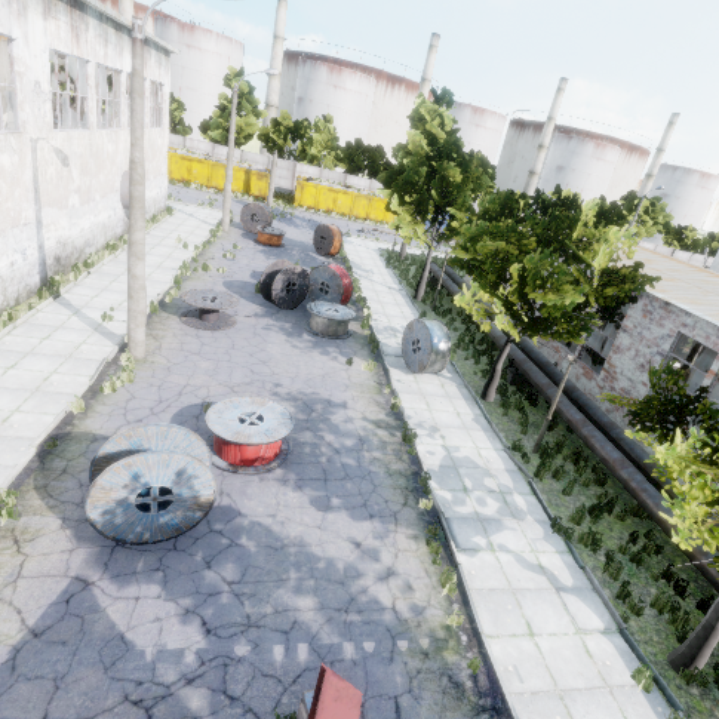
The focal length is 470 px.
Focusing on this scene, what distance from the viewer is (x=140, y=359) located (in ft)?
50.4

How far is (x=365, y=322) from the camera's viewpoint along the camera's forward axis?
70.8 feet

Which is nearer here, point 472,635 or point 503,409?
point 472,635

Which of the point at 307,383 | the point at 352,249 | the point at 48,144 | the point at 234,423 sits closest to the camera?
the point at 234,423

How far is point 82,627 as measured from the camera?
301 inches

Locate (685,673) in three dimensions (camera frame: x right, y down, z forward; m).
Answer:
(6.02, 5.79, 8.22)

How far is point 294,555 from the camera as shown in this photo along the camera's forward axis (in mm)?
9487

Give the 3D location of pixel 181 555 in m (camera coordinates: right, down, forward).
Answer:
(-3.24, 3.62, 9.10)

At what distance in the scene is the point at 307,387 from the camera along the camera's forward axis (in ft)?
51.4

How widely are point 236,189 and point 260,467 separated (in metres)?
42.5

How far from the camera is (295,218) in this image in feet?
142

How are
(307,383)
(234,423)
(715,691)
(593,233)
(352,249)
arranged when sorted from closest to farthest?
(715,691) → (234,423) → (593,233) → (307,383) → (352,249)

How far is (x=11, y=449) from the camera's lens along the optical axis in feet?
35.7

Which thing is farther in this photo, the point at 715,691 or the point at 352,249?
the point at 352,249

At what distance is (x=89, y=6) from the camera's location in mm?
19506

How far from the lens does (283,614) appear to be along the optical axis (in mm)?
8312

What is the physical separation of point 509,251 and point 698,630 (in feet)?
31.9

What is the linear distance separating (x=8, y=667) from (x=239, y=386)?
8.77 meters

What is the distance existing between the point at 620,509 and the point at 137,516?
11925 mm

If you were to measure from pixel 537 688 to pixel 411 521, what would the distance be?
4032 millimetres

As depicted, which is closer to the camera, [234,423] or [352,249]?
[234,423]

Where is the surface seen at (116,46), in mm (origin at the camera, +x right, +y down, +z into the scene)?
(-10884, -14184, 22612)

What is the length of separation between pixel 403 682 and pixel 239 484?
5.43m
